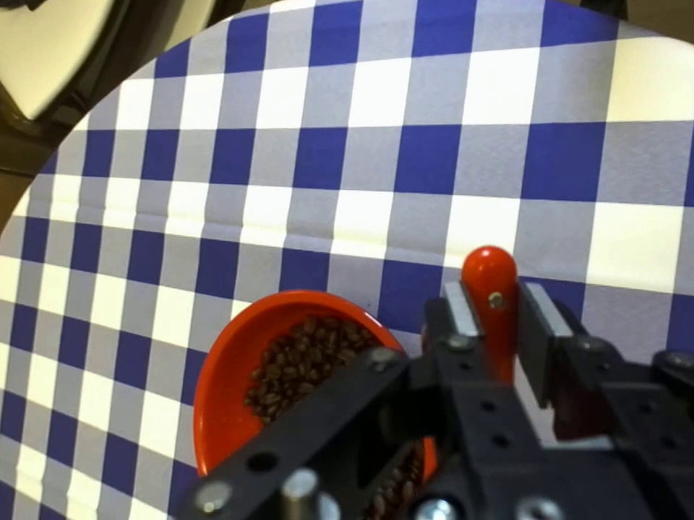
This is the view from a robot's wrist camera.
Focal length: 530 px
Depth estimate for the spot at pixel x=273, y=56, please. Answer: 392 mm.
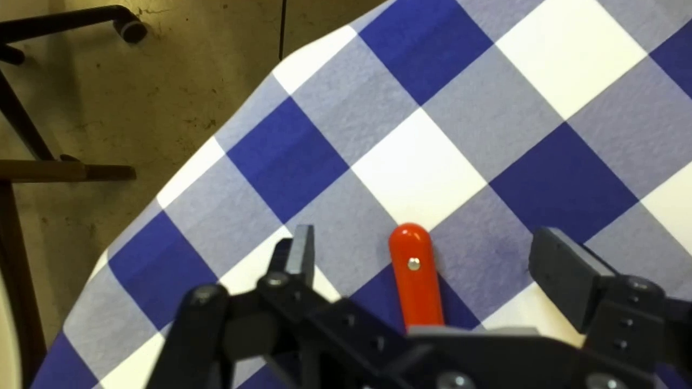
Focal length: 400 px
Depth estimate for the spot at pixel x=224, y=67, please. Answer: 951 mm.
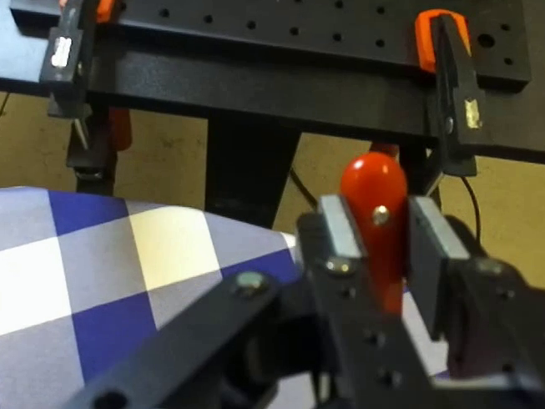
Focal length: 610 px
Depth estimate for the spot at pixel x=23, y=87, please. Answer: 339 mm.
